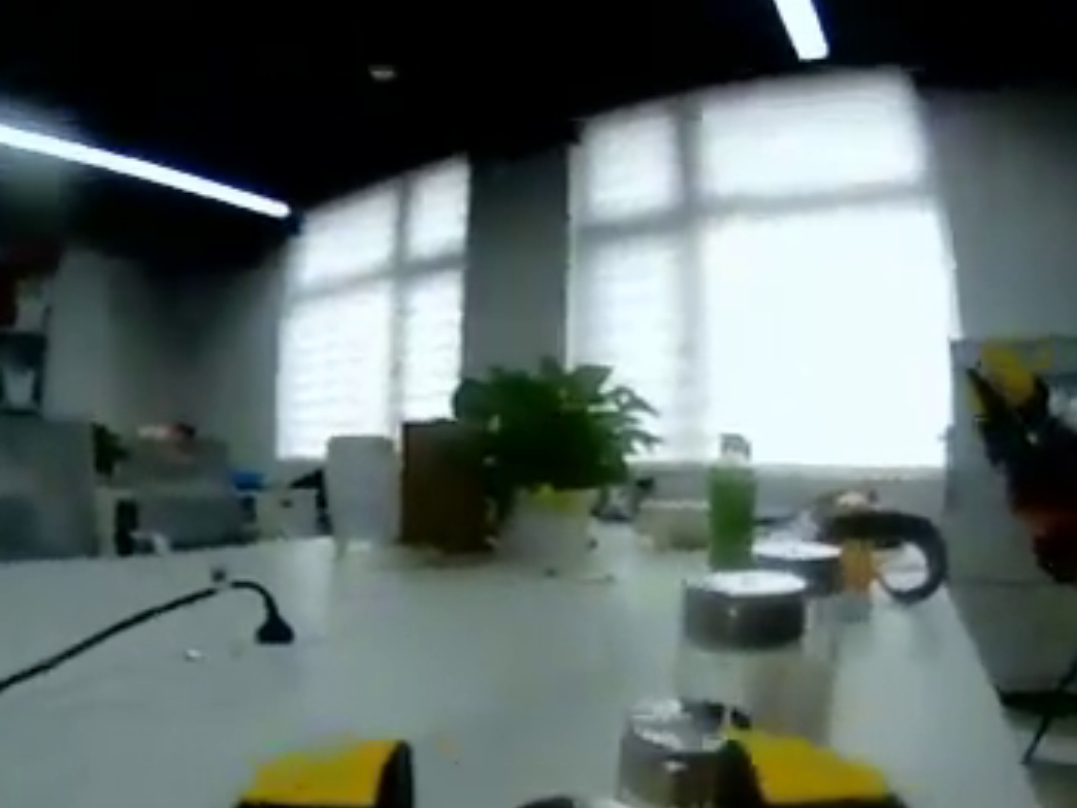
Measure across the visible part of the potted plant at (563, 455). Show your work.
Actual size: about 30.7 cm
Edges: (485, 483), (646, 427)
Size in pixels = sqrt((646 - 485)^2 + (483 - 427)^2) = 170 px
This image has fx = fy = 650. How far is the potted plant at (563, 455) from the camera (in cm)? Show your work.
Depth = focal length * actual size / size in pixels = 650 * 30.7 / 170 = 117.4 cm
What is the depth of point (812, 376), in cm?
251.1
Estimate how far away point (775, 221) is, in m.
2.575
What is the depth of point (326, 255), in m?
4.041
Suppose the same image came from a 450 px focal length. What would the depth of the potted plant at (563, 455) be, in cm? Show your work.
Depth = focal length * actual size / size in pixels = 450 * 30.7 / 170 = 81.3 cm
